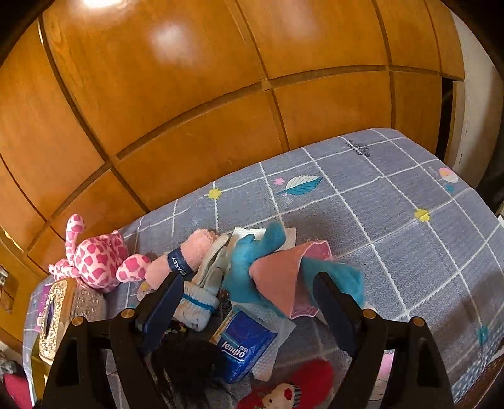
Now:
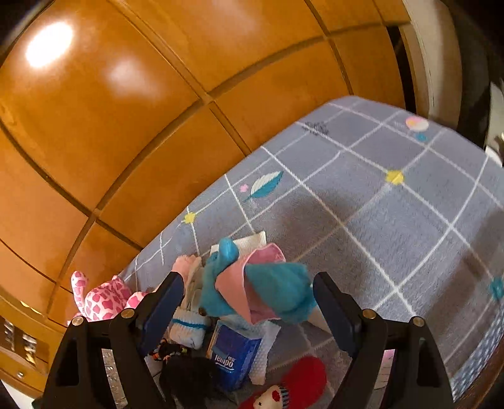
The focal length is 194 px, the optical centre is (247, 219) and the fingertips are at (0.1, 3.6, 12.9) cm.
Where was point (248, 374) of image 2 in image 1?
[252, 368]
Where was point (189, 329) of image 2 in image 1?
[197, 308]
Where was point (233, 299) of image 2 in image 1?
[270, 289]
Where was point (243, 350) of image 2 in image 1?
[259, 342]
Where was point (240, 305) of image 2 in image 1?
[279, 296]
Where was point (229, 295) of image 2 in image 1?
[266, 284]
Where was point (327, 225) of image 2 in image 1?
[357, 239]
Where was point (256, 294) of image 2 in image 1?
[305, 289]
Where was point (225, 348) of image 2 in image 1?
[239, 336]
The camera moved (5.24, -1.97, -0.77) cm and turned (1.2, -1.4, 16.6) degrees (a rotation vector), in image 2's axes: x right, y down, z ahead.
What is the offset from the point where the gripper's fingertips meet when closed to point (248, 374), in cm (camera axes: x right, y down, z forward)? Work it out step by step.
Same point in image 1: (252, 368)
Lens distortion: too large to triangulate
Estimated depth ~ 16.2 cm
Right of the camera ~ 0.1 cm
Down from the camera ~ 17.0 cm
From the fingertips = (right, down, depth) - fingertips = (0.1, 17.0, 16.2) - (0.1, 3.6, 12.9) = (0.0, 13.4, 3.3) cm
Is that point where the fingertips would close? no
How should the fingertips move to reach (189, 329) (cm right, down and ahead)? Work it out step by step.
Same point in image 1: (197, 308)
Lens distortion: too large to triangulate
Estimated depth ~ 20.7 cm
Right of the camera ~ -7.3 cm
Down from the camera ~ 13.8 cm
From the fingertips = (right, down, depth) - fingertips = (-7.3, 13.8, 20.7) - (0.1, 3.6, 12.9) = (-7.4, 10.2, 7.8) cm
Is that point where the fingertips would close? no
